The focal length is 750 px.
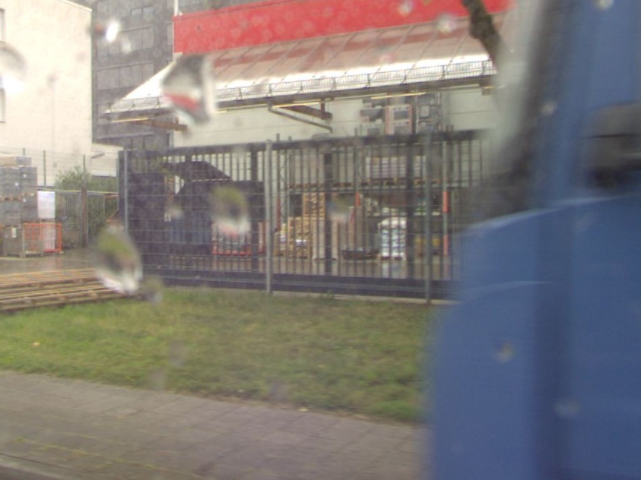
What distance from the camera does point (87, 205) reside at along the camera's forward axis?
102 ft

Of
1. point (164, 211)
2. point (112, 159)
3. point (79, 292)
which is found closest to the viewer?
point (79, 292)

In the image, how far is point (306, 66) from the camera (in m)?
24.6

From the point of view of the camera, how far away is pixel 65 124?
3731 centimetres

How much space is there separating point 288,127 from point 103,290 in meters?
16.5

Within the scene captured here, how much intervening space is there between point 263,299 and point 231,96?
12.8 metres

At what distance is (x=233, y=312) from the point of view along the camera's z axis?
10.6 meters

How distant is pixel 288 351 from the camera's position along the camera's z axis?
26.9 ft

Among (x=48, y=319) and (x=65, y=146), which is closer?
(x=48, y=319)

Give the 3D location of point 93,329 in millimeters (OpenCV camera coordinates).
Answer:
(-2871, 1092, 9112)

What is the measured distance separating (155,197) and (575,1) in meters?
12.3

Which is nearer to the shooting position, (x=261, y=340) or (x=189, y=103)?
(x=261, y=340)

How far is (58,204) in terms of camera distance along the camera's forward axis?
95.2 ft

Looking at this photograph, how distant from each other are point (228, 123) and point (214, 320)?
19281 millimetres

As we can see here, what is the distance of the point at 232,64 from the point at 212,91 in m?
3.64

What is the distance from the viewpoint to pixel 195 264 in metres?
12.8

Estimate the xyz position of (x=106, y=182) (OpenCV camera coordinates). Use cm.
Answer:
(-1063, -274, 3575)

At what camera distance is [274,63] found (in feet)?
90.6

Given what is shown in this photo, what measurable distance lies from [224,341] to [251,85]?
67.2 feet

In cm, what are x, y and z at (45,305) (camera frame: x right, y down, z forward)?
(-395, 92, 1024)

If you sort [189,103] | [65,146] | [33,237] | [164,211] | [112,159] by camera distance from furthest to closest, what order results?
[112,159] → [65,146] → [33,237] → [189,103] → [164,211]

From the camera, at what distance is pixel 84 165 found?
3882cm

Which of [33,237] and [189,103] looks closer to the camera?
[189,103]
